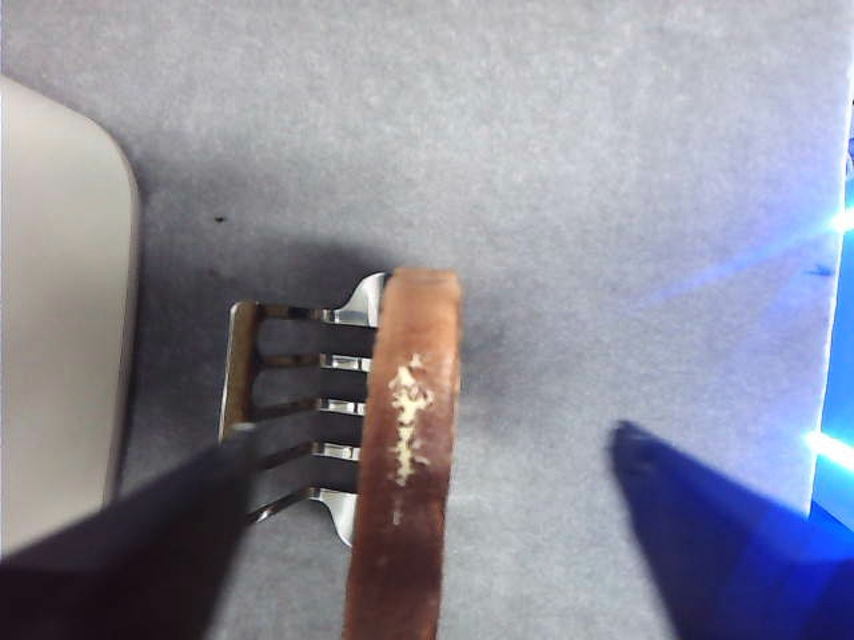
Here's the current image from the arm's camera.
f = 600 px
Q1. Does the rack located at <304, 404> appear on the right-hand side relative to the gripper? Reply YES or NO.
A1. NO

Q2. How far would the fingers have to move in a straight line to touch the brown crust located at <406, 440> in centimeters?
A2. roughly 2.2 cm

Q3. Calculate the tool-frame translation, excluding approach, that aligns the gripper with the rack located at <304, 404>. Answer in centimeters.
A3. left 5.8 cm / down 5.5 cm

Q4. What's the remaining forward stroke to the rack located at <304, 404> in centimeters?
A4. roughly 12.0 cm

